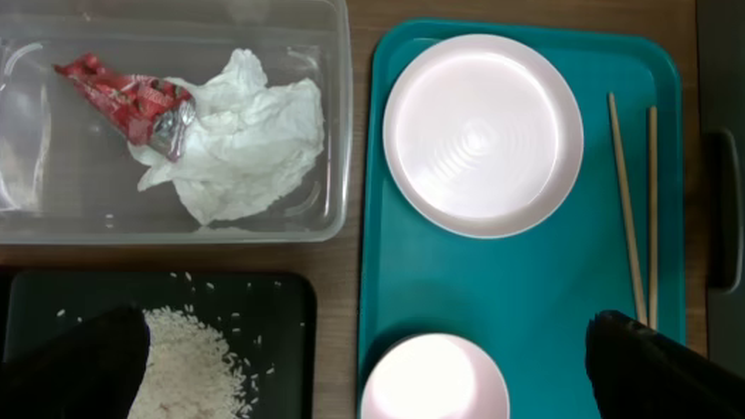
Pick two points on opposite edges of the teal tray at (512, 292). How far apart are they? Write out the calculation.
Real size ~ 30.5 cm
Edge pixels: (365, 213), (681, 227)
Size in pixels = sqrt((681 - 365)**2 + (227 - 213)**2) = 316 px
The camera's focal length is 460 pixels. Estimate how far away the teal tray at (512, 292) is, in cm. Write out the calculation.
Distance from the camera = focal length * real size / size in pixels = 460 * 30.5 / 316 = 44.4 cm
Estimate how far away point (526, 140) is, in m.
0.437
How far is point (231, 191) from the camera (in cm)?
38.1
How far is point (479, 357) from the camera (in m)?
0.384
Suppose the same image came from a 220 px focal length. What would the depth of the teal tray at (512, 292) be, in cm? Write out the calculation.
Distance from the camera = focal length * real size / size in pixels = 220 * 30.5 / 316 = 21.2 cm
